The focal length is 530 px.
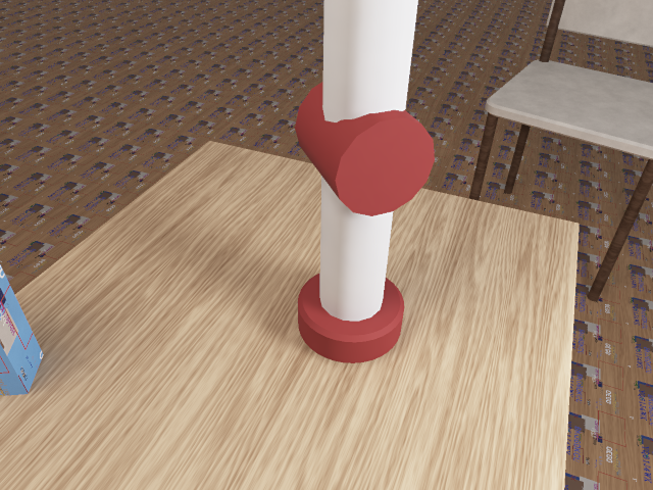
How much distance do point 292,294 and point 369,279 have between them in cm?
12.4

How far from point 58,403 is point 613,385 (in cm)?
119.9

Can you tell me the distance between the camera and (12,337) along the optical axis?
16.15 inches

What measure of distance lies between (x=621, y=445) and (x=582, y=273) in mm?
556

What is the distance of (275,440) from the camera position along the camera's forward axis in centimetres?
40.3

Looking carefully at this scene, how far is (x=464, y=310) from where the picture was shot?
0.514 m

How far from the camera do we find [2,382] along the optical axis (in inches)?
16.45

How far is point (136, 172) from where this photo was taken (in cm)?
191.7

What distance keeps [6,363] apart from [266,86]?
2.323 meters

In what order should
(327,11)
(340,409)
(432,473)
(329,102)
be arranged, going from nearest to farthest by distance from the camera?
(327,11) → (329,102) → (432,473) → (340,409)

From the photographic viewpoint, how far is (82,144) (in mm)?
2072

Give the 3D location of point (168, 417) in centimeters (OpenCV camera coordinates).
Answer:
(-12.4, 13.5, 41.7)

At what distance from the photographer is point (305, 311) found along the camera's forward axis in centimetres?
46.1

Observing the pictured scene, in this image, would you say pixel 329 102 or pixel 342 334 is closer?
pixel 329 102

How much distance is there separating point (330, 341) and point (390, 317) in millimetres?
56

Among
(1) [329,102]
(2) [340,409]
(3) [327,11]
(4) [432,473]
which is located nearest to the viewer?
(3) [327,11]

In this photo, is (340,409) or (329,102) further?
(340,409)

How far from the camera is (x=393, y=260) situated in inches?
22.49

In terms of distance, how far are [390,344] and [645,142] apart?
1.013 m

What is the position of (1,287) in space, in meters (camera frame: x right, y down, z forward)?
(-0.244, 0.032, 0.397)

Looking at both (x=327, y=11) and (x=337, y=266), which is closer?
(x=327, y=11)

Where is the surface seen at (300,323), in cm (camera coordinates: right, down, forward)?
(-2.3, 6.9, 47.1)

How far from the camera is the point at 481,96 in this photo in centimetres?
251.6
